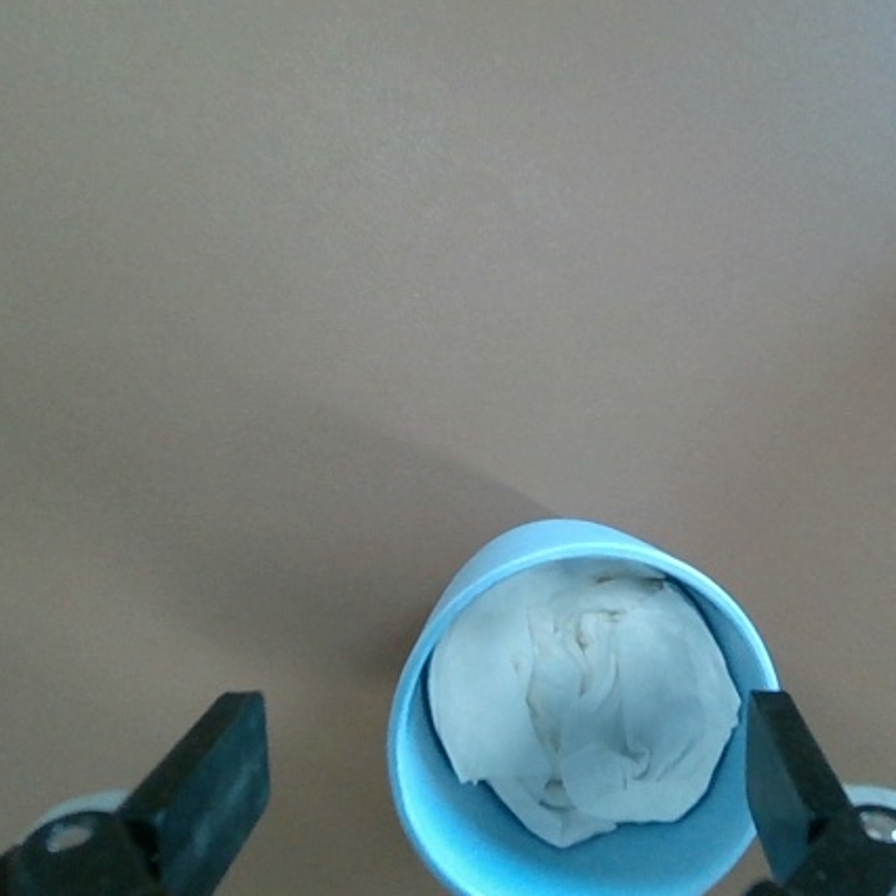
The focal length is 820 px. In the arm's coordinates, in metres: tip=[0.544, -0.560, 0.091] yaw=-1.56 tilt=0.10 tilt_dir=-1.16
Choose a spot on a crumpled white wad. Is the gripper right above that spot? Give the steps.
Crumpled white wad: at (585, 709)
Going straight down, the gripper lands at: (505, 669)
Gap right in the image ≈ 0.018 m
Gap up in the image ≈ -0.010 m
Image right, in the arm's axes = (cos(yaw), sin(yaw)) = (cos(-1.56), sin(-1.56)) = (0.011, -1.000)
Image up, in the arm's axes = (-sin(yaw), cos(yaw)) = (1.000, 0.011)
Move = gap right × image right + gap up × image up = 0.018 × (0.011, -1.000) + (-0.010) × (1.000, 0.011) = (-0.010, -0.018) m
Target = tip + move = (0.544, -0.560) + (-0.010, -0.018) = (0.534, -0.578) m
Length of the move = √((-0.010)² + (-0.018)²) = 0.021 m
Lined up (within 0.02 m)? 0.021 ≥ 0.02, so no
